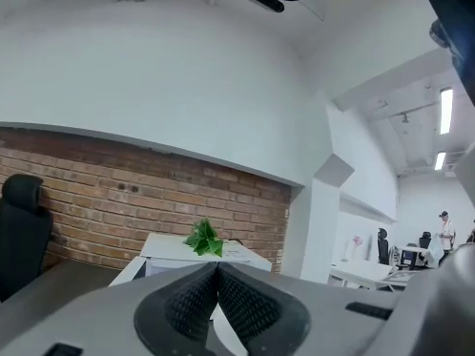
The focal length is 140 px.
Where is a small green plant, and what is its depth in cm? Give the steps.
Location: (205, 237)
Edges: (193, 228), (222, 254)
Apparent size = sqrt((222 - 193)^2 + (254 - 228)^2) = 39 px
True size ≈ 13.8 cm
Distance from the camera = focal length * true size / apparent size = 140 * 13.8 / 39 = 49.5 cm
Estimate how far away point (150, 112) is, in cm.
59.5
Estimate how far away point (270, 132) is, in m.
0.835
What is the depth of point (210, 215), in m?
0.813
